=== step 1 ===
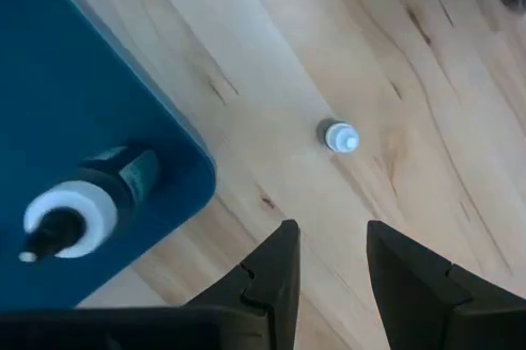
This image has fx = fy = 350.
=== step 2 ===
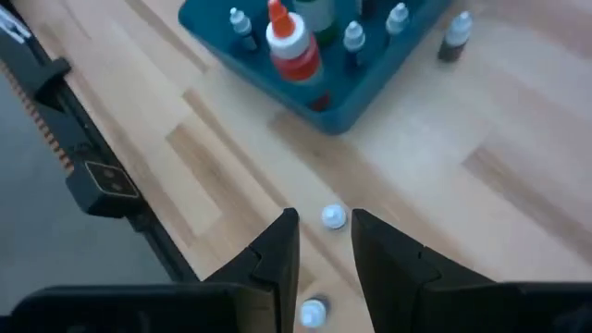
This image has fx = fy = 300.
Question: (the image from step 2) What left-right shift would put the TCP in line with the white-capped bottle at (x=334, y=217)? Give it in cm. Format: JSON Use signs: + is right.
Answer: {"right_cm": 1.6}

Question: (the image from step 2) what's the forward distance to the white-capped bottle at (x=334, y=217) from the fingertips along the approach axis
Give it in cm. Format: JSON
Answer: {"value_cm": 9.2}

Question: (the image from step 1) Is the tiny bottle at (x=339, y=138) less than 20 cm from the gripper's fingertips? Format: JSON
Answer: {"value": true}

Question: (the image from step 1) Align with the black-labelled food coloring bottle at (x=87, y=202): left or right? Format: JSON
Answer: {"value": "left"}

